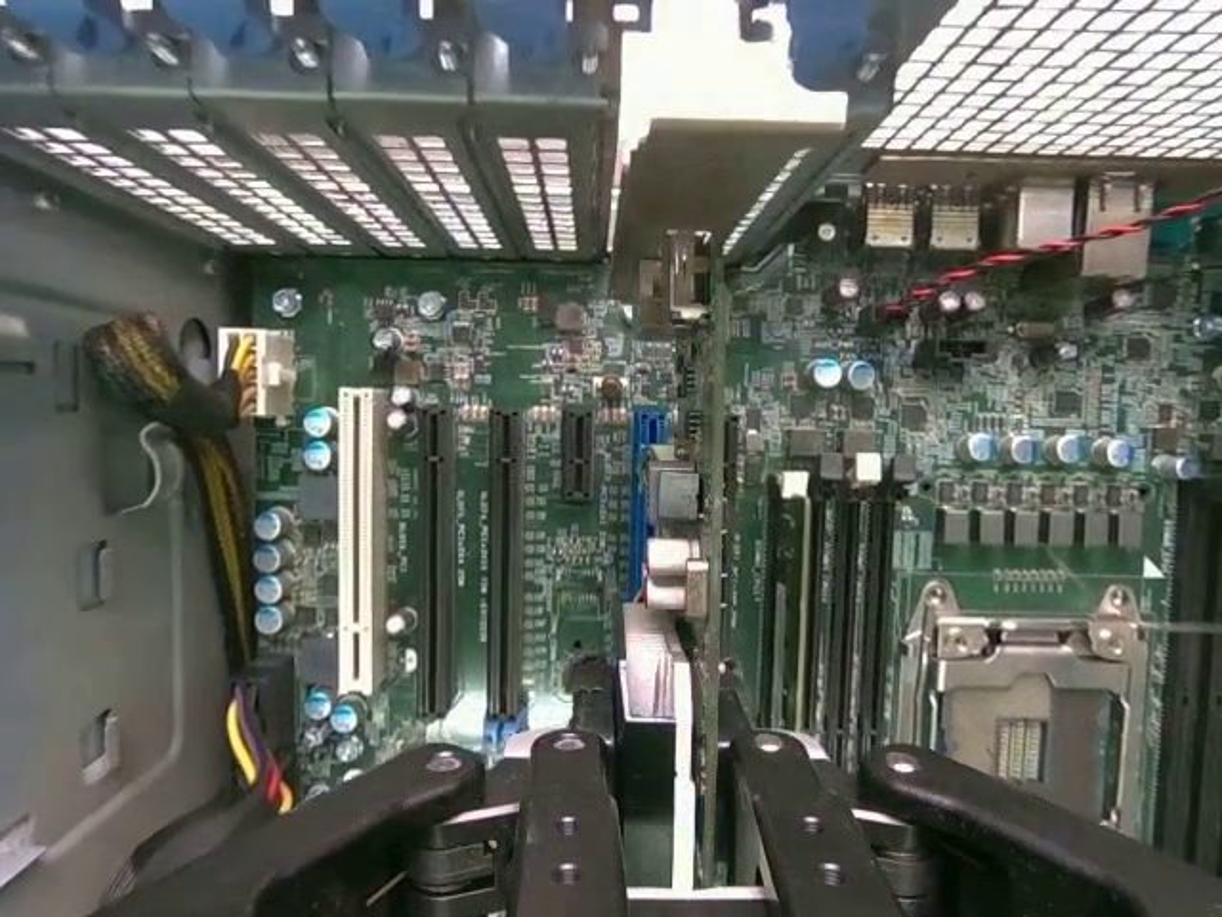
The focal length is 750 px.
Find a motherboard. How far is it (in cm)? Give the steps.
Position in the image: (940, 497)
Opposite edges: (257, 479), (1174, 523)
Apparent size = √((1174 - 257)² + (523 - 479)²) = 918 px
True size ≈ 27.3 cm
Depth = focal length · true size / apparent size = 750 · 27.3 / 918 = 22.3 cm
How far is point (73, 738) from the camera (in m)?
0.156
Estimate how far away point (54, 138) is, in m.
0.124
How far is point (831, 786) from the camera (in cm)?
10.5
